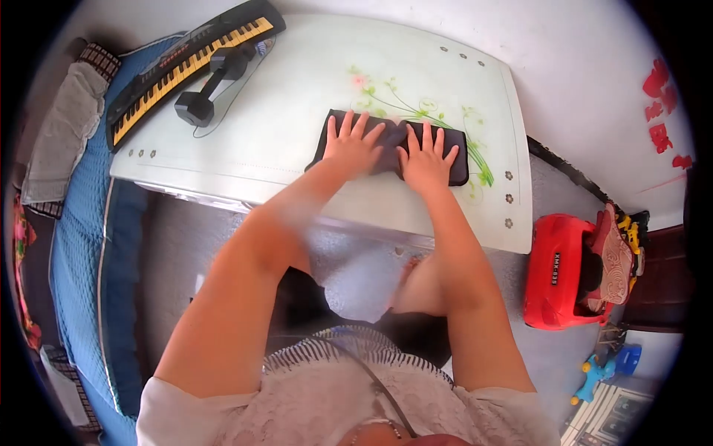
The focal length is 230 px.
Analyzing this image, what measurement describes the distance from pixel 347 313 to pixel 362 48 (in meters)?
0.951

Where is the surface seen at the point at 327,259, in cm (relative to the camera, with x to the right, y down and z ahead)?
(-9.8, 15.3, 89.8)

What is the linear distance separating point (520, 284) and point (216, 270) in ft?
4.034

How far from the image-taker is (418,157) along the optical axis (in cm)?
43.9

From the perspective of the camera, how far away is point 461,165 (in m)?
0.469

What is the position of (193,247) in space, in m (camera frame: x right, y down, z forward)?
(-0.775, 0.129, 0.908)

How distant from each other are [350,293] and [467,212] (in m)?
0.591

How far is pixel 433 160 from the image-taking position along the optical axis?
0.437 meters

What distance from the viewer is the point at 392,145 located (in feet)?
1.512

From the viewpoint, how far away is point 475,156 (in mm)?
490

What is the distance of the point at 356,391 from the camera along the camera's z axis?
0.191 m

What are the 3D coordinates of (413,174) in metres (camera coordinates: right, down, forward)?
(0.120, -0.091, 0.437)

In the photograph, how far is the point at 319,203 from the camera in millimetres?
385

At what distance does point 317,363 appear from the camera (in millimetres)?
230

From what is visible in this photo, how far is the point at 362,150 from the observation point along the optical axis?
1.448 feet
